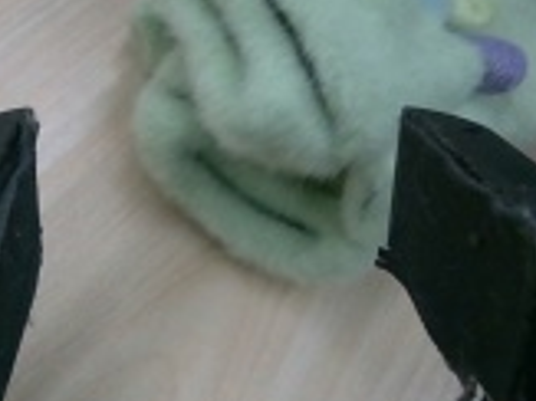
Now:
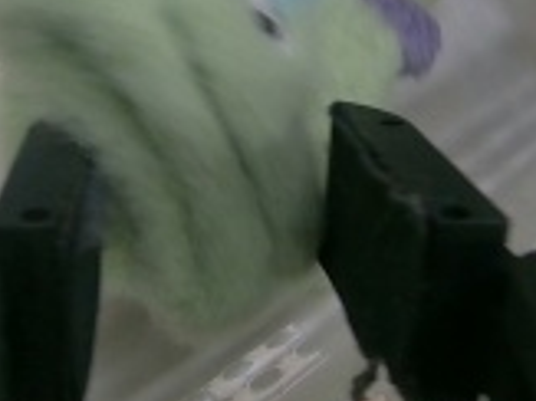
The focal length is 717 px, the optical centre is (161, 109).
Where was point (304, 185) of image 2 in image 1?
moved
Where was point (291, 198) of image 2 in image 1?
moved
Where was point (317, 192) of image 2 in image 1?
moved
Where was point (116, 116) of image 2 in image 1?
moved
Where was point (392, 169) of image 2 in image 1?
on the gripper
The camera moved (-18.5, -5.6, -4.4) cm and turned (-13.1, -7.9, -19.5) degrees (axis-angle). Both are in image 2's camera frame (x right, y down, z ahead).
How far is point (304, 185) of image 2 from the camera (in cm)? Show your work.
In image 1: it moved, so can't triangulate
Depth by eye ~ 9.0 cm
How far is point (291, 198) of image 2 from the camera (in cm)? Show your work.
In image 1: it moved, so can't triangulate
Depth by eye ~ 8.8 cm
